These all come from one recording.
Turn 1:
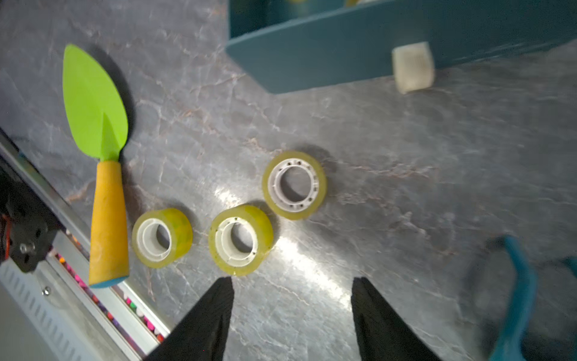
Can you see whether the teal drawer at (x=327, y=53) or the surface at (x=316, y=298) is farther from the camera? Looks like the surface at (x=316, y=298).
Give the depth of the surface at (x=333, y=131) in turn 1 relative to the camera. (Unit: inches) Close to 6 inches.
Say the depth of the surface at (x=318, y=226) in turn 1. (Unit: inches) Approximately 6 inches.
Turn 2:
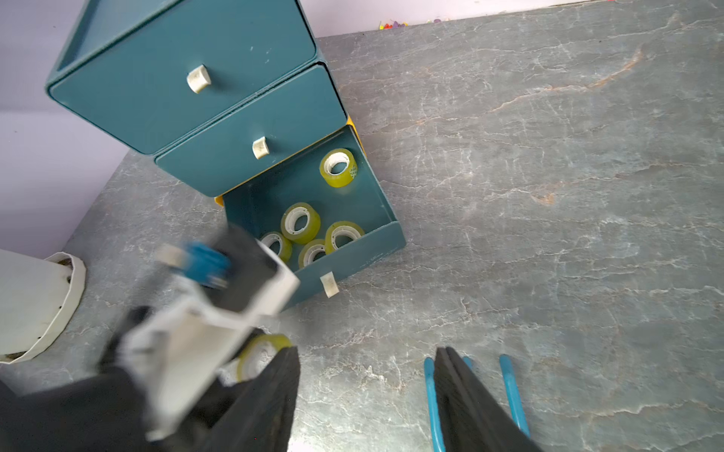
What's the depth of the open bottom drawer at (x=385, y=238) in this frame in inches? Approximately 10 inches.
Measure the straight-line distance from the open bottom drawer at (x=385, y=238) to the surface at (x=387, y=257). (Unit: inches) It comes to 2 inches.
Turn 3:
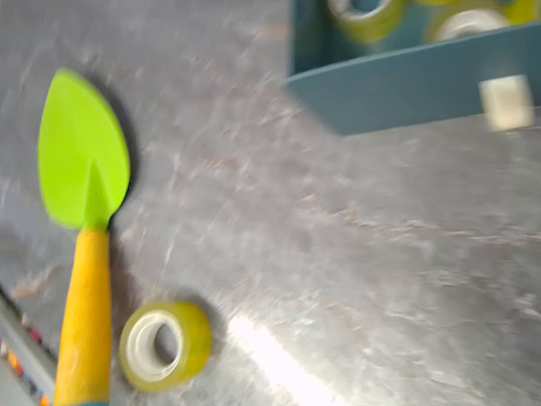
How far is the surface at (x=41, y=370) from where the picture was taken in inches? That's 12 inches.
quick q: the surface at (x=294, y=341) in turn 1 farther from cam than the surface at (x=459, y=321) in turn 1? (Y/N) Y.
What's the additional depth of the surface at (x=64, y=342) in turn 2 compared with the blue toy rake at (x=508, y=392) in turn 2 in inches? Something like 7 inches.
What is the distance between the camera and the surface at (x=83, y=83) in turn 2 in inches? 7 inches or so.
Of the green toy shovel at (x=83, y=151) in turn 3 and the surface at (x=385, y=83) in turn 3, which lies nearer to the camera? The surface at (x=385, y=83) in turn 3, by the look of it.
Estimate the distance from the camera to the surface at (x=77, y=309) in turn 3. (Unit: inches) About 10 inches from the camera.
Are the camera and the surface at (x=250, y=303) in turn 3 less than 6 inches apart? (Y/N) N.
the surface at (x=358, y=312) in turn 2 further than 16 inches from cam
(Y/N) N.
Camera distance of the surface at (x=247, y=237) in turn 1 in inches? Estimated at 7 inches.
